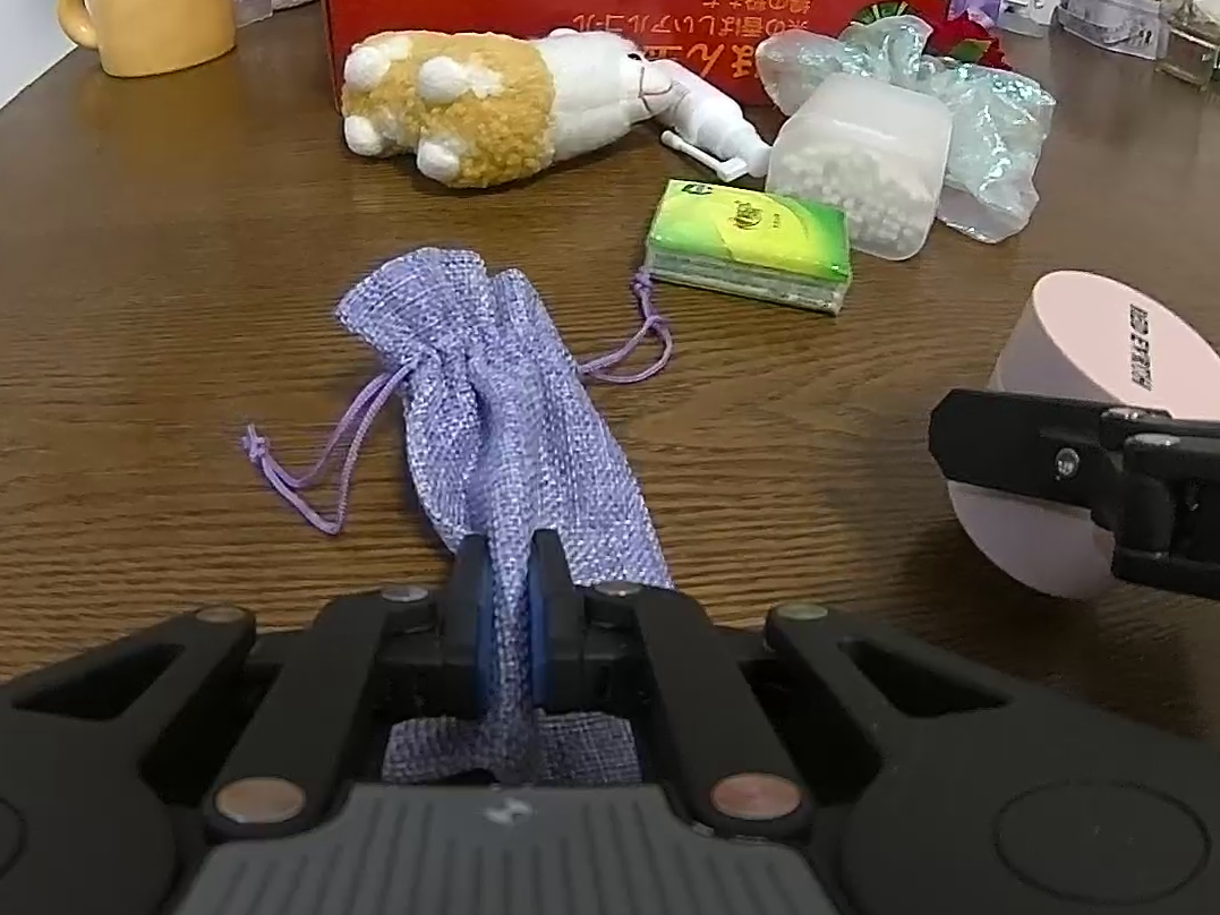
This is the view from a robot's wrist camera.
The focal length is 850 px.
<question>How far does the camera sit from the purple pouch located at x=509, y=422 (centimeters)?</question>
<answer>17.2 centimeters</answer>
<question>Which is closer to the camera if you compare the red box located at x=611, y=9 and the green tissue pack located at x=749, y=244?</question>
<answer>the green tissue pack</answer>
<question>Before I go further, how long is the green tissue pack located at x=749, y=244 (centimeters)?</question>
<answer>6.7 centimeters</answer>
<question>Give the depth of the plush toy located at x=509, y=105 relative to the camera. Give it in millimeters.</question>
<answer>304 millimeters</answer>
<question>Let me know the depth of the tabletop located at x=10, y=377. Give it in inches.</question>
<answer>9.3 inches</answer>
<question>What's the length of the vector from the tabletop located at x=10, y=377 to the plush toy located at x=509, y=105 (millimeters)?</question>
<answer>199 millimeters</answer>
